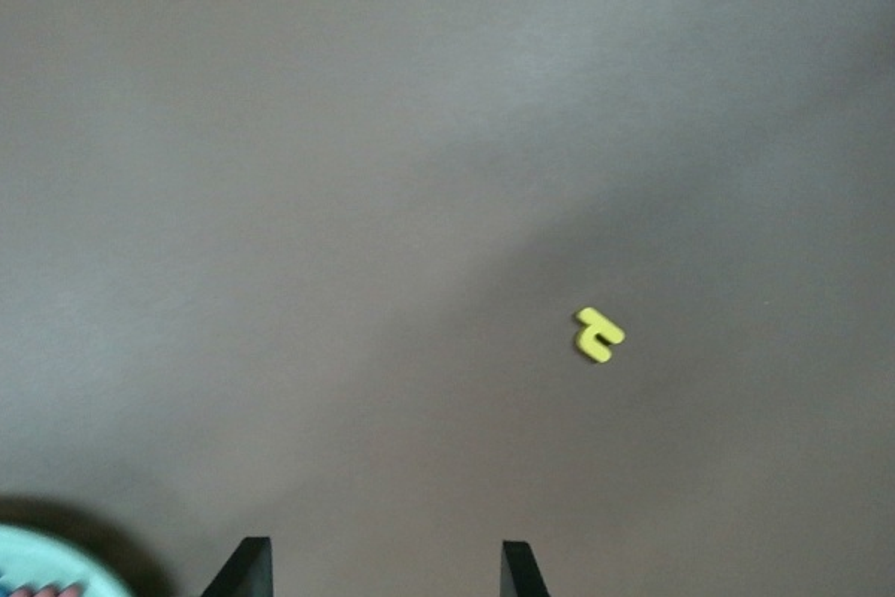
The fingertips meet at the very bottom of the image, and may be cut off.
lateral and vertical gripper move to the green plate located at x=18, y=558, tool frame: left by 23.1 cm / down by 6.9 cm
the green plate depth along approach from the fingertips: 17.2 cm
